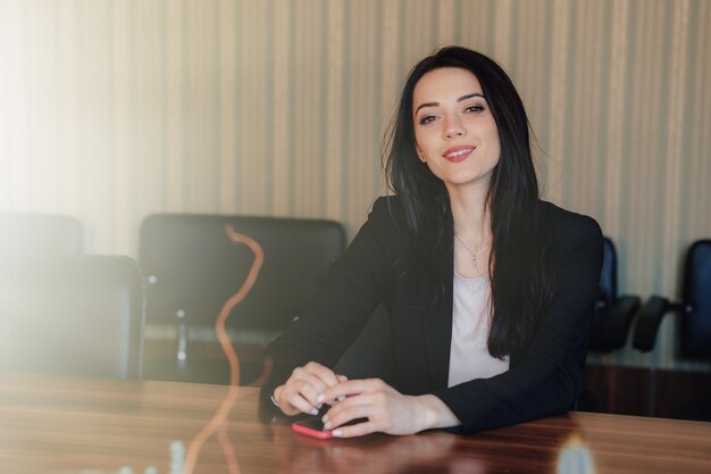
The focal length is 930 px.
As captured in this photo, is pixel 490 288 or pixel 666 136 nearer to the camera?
pixel 490 288

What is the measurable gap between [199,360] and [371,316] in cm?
180

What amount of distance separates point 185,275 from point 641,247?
1.92 metres

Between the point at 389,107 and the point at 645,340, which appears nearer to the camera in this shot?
the point at 645,340

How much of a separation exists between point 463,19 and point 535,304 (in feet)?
7.23

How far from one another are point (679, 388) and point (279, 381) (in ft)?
8.01

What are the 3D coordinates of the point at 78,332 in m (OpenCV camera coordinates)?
(-0.63, 0.22, 2.11)

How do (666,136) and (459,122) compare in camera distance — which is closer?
(459,122)

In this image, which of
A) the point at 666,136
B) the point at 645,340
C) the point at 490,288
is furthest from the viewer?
the point at 666,136

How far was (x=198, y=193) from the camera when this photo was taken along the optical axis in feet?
13.9

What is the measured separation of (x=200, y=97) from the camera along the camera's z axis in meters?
4.22

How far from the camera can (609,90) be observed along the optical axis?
390cm

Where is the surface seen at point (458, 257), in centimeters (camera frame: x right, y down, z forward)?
(25, 5, 228)

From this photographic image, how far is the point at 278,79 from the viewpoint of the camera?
4160 millimetres

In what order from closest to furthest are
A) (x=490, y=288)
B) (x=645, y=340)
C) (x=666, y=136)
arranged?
(x=490, y=288) → (x=645, y=340) → (x=666, y=136)

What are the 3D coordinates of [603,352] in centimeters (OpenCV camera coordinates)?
(103, 48, 386)

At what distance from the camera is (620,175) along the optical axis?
154 inches

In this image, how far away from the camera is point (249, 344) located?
13.5 ft

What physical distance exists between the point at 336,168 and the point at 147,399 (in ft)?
8.15

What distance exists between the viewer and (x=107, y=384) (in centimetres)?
187

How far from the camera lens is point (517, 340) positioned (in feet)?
6.89

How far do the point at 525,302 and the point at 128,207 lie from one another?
267 centimetres

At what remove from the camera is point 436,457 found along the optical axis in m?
1.46
